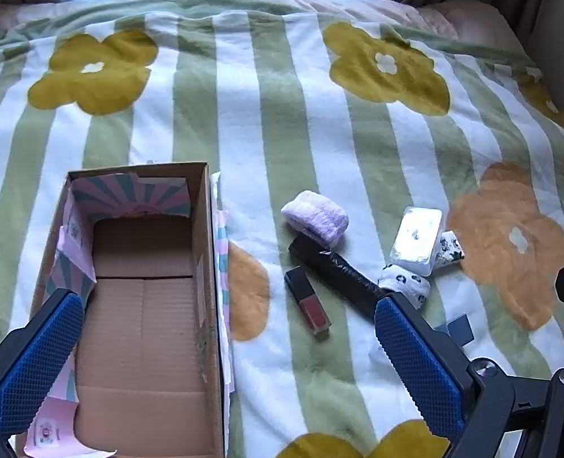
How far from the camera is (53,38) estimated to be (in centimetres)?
48.5

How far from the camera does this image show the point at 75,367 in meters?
0.291

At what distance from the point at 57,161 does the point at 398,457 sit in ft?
1.817

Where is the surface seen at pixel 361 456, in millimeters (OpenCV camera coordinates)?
(93, 241, 307)

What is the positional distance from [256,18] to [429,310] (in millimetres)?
574

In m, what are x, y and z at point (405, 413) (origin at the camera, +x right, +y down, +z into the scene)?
(0.145, 0.206, 0.336)

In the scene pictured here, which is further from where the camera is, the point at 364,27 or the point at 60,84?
the point at 364,27

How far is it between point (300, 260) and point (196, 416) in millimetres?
207

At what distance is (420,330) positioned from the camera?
92 millimetres

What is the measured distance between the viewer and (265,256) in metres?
0.400

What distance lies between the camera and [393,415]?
33.8 centimetres

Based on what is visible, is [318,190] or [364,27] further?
[364,27]

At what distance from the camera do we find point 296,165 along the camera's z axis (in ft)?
1.542

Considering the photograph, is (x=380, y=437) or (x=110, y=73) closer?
(x=380, y=437)

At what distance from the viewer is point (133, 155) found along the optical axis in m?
0.419

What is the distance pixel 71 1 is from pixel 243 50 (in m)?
0.576

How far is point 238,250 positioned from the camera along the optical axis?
396 mm

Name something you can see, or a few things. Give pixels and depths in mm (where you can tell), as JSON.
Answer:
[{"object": "clear lidded case", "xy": [416, 238]}, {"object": "black tube", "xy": [335, 273], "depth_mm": 389}, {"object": "open empty cardboard box", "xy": [146, 318], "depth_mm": 332}, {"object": "rolled pink cloth", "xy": [315, 217], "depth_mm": 397}, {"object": "red lip gloss", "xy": [306, 310]}]
